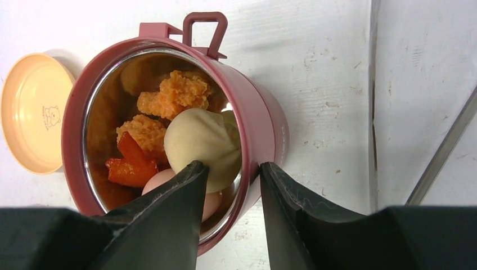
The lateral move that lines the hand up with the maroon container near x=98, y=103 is 102 millimeters to the left.
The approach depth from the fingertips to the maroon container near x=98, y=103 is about 56 millimeters.
